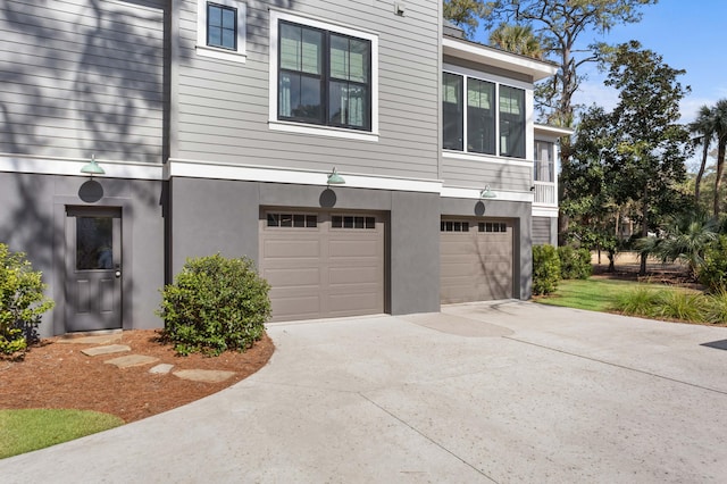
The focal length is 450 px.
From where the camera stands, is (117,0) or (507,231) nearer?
(117,0)

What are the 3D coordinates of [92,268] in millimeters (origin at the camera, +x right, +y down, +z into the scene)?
(-4503, 444, 7504)

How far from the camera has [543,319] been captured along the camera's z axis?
9.01 meters

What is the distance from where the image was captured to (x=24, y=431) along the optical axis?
12.3 ft

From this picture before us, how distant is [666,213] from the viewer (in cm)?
1895

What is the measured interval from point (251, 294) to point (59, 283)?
3.41 meters

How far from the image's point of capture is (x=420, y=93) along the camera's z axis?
959 centimetres

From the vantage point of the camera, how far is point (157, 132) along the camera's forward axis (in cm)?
786

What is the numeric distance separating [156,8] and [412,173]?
559 centimetres

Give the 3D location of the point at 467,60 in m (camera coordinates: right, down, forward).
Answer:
(2.49, -4.33, 10.80)

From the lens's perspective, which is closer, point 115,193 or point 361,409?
point 361,409

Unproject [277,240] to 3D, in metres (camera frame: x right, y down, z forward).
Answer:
(-1.58, -0.03, 8.30)

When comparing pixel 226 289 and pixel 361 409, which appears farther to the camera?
pixel 226 289

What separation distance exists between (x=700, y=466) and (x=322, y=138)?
280 inches

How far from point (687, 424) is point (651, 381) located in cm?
130

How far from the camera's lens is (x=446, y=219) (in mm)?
10805

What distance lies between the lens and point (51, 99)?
7168mm

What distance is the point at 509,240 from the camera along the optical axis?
38.8 ft

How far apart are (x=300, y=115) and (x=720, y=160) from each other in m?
21.9

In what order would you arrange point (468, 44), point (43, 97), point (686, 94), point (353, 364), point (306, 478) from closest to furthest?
1. point (306, 478)
2. point (353, 364)
3. point (43, 97)
4. point (468, 44)
5. point (686, 94)

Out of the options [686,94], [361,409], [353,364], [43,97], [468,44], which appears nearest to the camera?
[361,409]

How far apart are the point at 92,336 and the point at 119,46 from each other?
15.8 ft

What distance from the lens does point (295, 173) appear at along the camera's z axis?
828 cm
